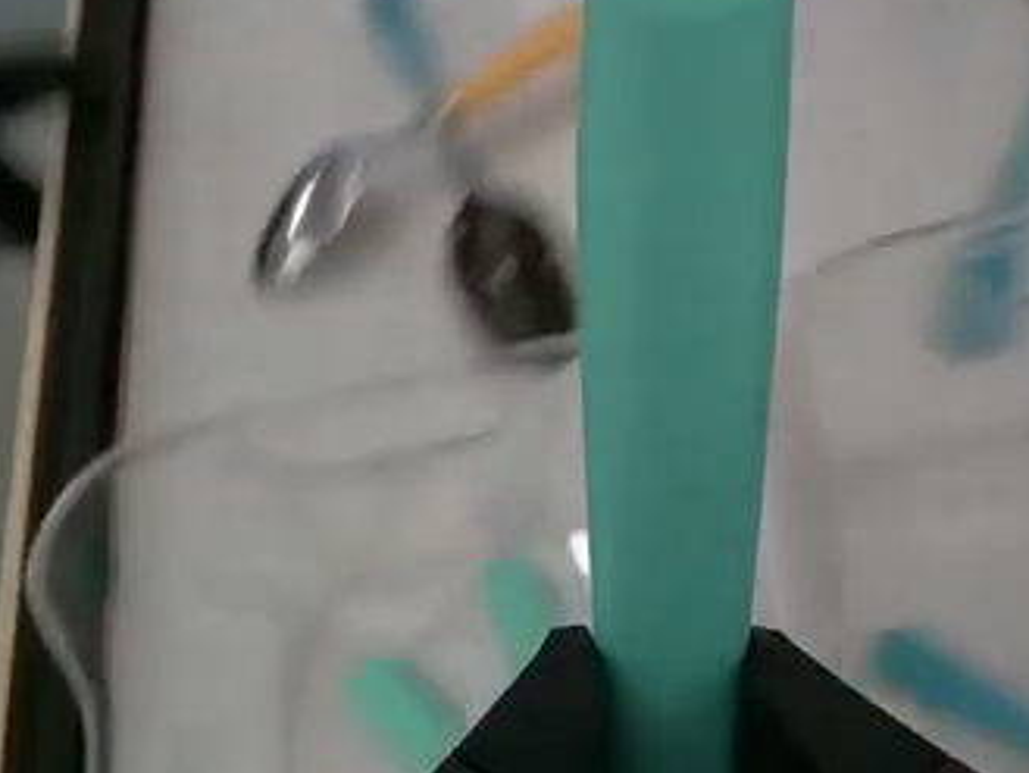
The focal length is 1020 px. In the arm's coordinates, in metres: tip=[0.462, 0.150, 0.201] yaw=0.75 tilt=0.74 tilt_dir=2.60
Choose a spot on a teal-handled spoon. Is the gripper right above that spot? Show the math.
Teal-handled spoon: at (680, 399)
Going straight down, the gripper lands at: (669, 677)
Error right in the picture ~ 0.008 m
Error up in the picture ~ 0.014 m
Picture right, in the arm's axes = (cos(yaw), sin(yaw)) = (cos(0.75), sin(0.75)) = (0.732, 0.682)
Picture up, in the arm's axes = (-sin(yaw), cos(yaw)) = (-0.682, 0.732)
Move = error right * picture right + error up * picture up = 0.008 * (0.732, 0.682) + 0.014 * (-0.682, 0.732) = (-0.004, 0.016) m
Target = tip + move = (0.462, 0.150) + (-0.004, 0.016) = (0.458, 0.166) m
Distance to move = sqrt((-0.004)**2 + 0.016**2) = 0.016 m
Lined up (within 0.02 m)? 0.016 < 0.02, so yes
